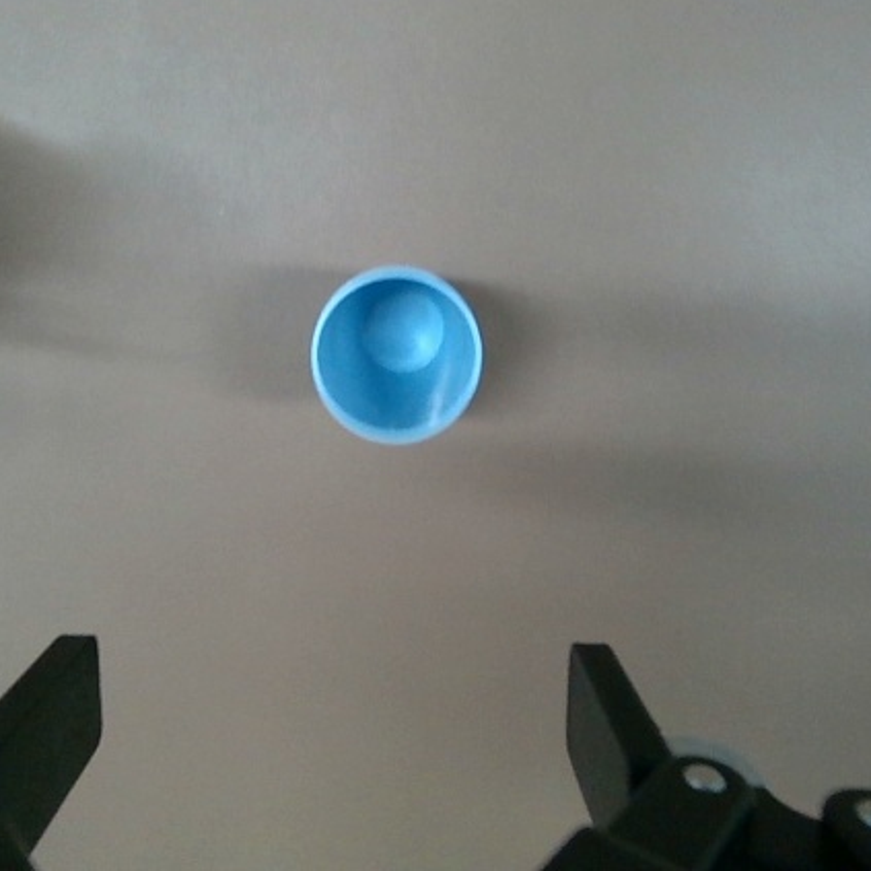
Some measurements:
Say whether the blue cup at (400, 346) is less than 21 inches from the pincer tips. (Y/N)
Y
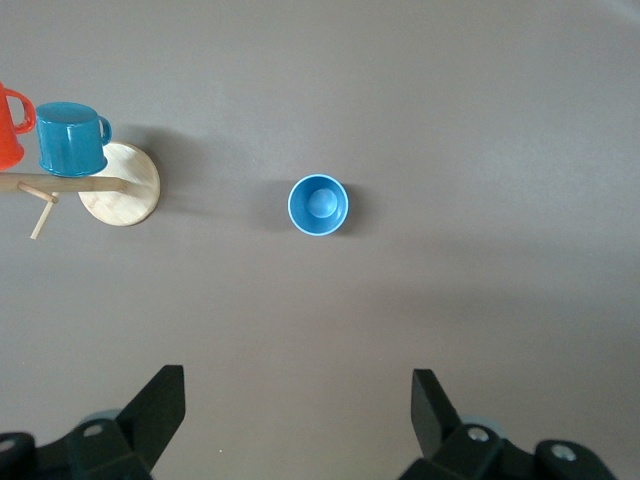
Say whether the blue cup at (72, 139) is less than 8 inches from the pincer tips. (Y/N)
N
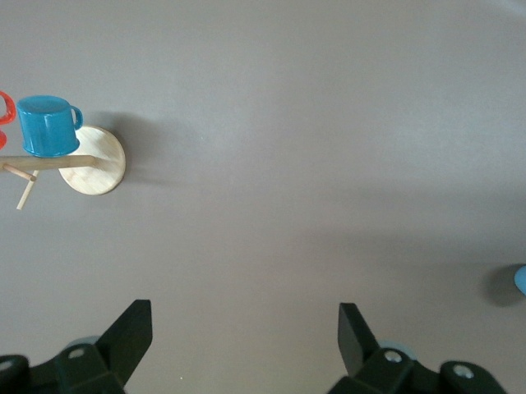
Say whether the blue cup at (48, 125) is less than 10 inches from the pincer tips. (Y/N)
N
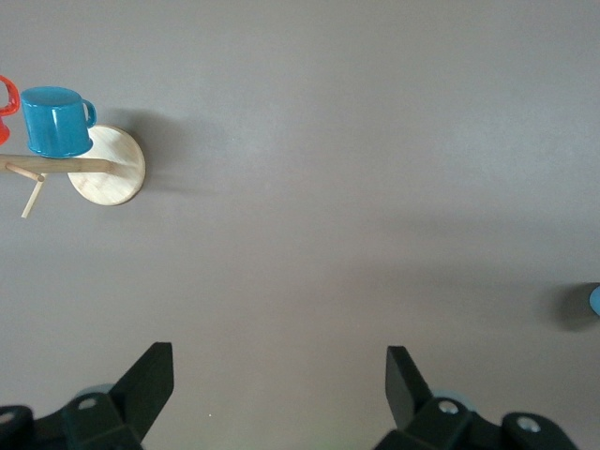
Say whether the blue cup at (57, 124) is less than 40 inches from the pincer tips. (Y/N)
Y
